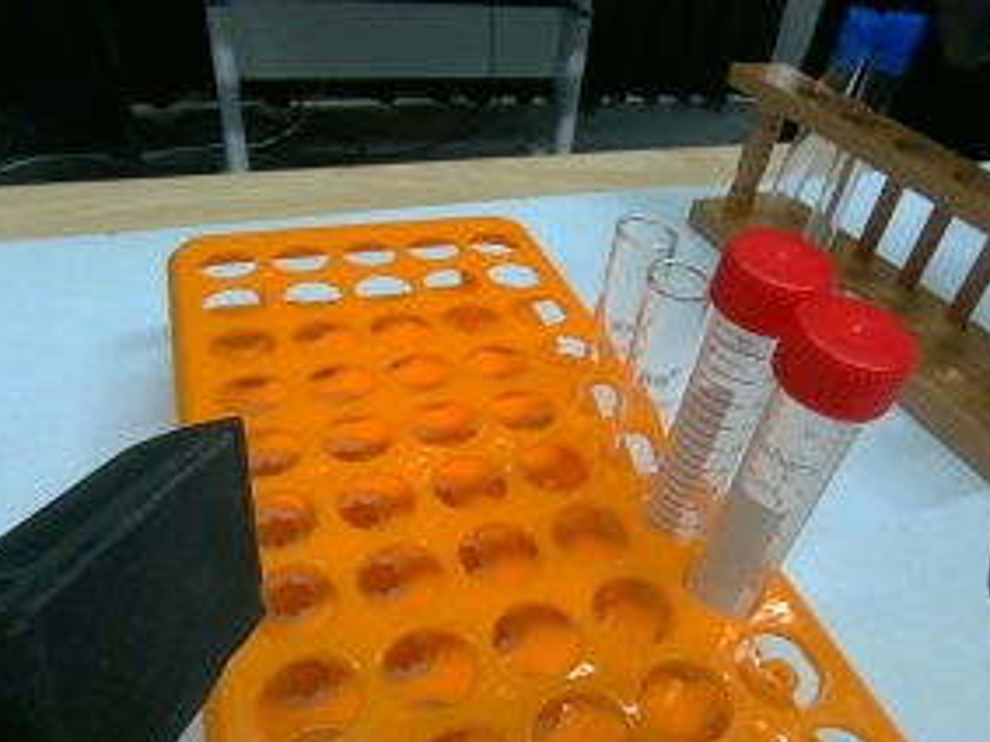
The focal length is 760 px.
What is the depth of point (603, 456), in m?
0.198
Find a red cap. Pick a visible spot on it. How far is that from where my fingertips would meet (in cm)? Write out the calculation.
Where the fingertips would meet: pixel (617, 471), depth ≈ 11.4 cm
Red cap: pixel (778, 271), depth ≈ 13.5 cm
Forward = object depth - fingertip depth = 13.5 - 11.4 = 2.1 cm
Right of the fingertips ≈ 3.0 cm
Down from the fingertips ≈ -3.4 cm
Distance = √(forward² + right² + down²) = √(2.1² + 3.0² + (-3.4)²) = 5.0 cm
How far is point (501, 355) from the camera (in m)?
0.227
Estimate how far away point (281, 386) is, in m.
0.204
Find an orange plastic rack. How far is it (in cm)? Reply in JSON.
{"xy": [488, 684], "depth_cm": 14.6}
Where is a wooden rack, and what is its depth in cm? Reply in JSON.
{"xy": [977, 393], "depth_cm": 30.5}
